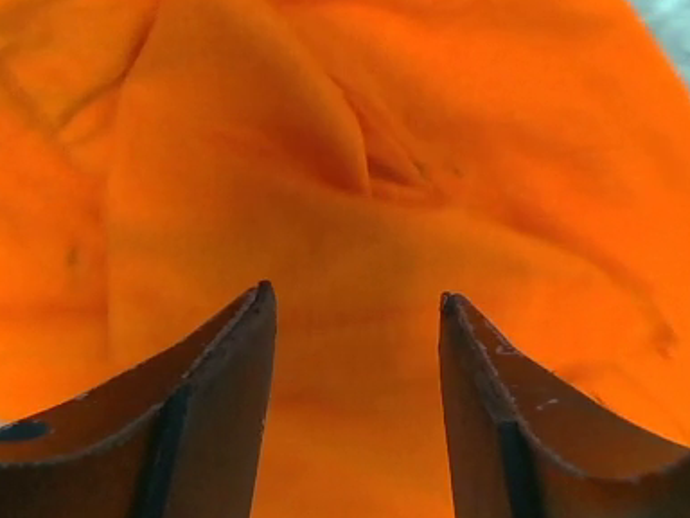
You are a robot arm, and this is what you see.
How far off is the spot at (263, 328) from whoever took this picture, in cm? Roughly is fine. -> Approximately 14 centimetres.
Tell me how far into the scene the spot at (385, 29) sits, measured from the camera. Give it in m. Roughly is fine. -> Approximately 0.17 metres.
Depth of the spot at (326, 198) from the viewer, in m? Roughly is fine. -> Approximately 0.18 metres.
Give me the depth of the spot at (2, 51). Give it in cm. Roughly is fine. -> Approximately 15 centimetres.
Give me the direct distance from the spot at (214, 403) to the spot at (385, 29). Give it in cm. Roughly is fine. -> Approximately 11 centimetres.
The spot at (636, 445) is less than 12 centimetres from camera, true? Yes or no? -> Yes.
